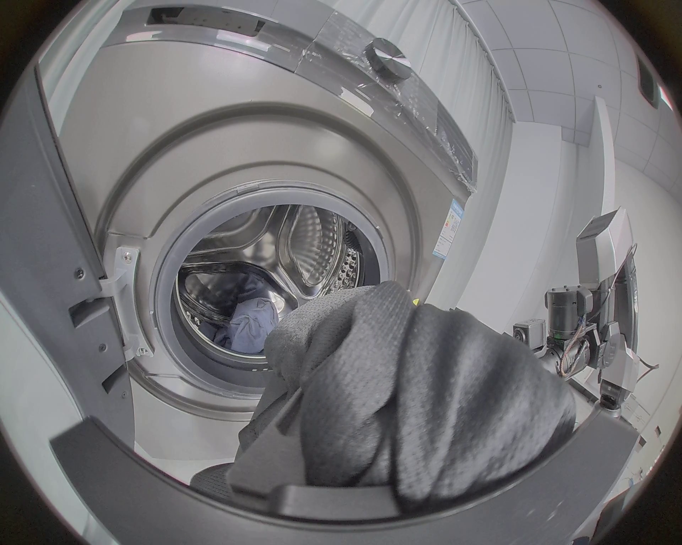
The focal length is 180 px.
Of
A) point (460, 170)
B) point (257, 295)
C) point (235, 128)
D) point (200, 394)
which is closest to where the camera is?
point (235, 128)

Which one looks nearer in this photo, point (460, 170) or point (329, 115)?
point (329, 115)

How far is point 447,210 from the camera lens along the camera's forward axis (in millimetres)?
300

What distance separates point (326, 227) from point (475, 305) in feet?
7.337

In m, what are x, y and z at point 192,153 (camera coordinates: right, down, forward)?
(-0.124, -0.099, 0.111)

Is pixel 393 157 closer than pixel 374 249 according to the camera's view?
Yes

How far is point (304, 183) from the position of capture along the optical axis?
170 mm

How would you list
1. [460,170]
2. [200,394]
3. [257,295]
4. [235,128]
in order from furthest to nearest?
1. [257,295]
2. [460,170]
3. [200,394]
4. [235,128]

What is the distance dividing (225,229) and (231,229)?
0.046 feet

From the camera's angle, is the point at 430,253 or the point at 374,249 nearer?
the point at 374,249

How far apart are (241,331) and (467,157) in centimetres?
56.1

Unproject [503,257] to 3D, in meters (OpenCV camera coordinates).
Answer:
(1.869, -0.159, 1.678)

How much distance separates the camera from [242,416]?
0.249m

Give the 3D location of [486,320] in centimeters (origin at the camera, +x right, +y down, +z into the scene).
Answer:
(173.4, 58.8, 178.6)

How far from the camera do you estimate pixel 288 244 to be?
479mm

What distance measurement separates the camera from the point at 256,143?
13.6cm

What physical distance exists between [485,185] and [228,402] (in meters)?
2.180

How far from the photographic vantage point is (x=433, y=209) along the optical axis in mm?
278

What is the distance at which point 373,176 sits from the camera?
0.207m

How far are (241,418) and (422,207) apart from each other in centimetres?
47.1

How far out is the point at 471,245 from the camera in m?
1.628

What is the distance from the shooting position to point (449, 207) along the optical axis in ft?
0.988

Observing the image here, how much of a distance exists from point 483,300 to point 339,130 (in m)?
2.438
